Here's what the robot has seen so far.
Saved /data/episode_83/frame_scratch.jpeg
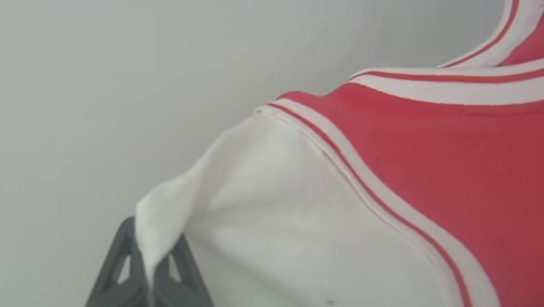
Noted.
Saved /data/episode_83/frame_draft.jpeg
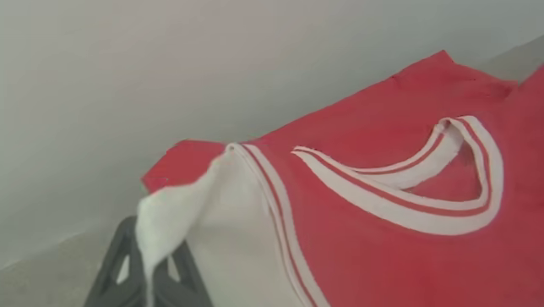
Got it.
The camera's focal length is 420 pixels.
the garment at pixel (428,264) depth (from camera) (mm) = 263
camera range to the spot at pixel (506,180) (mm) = 330
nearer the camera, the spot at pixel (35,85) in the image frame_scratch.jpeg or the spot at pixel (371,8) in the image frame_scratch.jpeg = spot at pixel (35,85) in the image frame_scratch.jpeg
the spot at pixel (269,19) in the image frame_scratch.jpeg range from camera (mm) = 449
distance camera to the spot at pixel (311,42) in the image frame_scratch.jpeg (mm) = 484
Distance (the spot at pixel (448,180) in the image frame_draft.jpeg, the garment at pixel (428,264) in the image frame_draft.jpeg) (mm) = 88
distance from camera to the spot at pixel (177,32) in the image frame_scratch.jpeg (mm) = 401
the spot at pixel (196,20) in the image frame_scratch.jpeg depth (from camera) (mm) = 408
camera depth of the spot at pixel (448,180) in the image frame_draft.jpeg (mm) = 331
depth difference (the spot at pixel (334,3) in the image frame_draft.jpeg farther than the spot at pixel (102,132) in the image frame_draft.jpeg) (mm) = 69
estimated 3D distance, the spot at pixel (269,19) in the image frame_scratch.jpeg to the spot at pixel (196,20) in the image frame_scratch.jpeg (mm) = 81
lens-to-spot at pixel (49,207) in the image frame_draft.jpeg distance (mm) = 412
